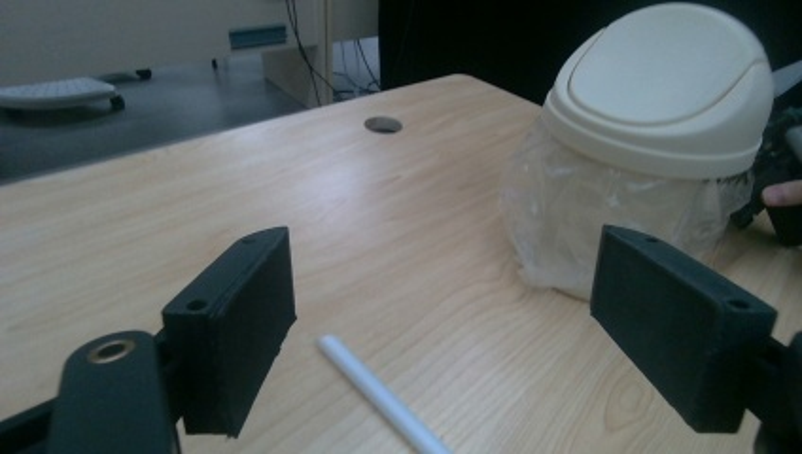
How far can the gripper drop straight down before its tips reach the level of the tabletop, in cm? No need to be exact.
Around 16 cm
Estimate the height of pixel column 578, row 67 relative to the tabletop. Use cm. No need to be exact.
Around 16 cm
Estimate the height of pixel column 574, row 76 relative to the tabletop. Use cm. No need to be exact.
Around 15 cm
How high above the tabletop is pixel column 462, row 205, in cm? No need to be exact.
Around 0 cm
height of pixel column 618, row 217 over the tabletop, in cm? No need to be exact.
Around 9 cm
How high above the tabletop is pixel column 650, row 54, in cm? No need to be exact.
Around 17 cm
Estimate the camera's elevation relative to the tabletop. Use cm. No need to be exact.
Around 24 cm
